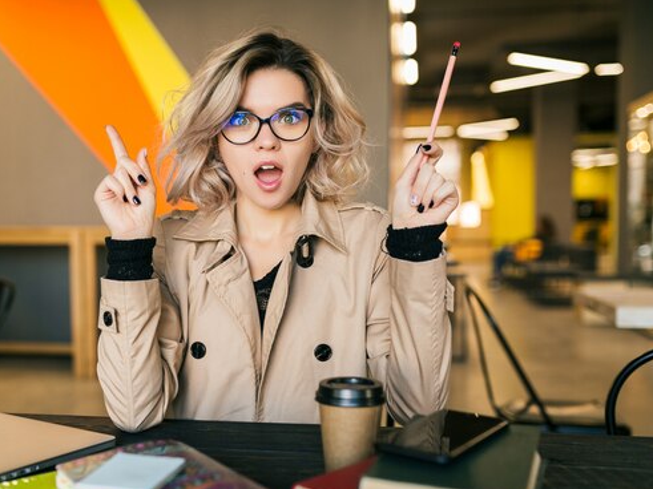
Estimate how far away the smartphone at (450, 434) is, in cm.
77.0
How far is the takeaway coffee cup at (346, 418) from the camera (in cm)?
83.4
